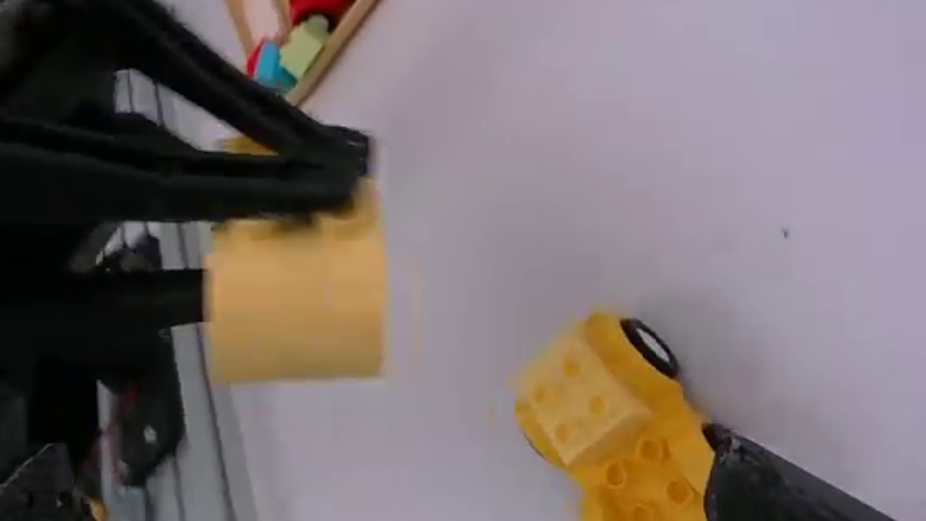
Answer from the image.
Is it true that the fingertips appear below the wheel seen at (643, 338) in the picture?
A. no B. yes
B.
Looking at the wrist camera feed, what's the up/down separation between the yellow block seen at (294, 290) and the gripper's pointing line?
Up by 1.2 centimeters.
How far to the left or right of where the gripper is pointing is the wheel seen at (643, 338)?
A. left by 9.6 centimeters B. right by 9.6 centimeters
B.
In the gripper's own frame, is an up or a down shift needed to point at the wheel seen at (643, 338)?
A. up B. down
B.
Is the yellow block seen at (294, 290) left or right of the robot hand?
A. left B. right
A.
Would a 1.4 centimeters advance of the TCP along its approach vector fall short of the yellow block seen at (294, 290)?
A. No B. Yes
B.
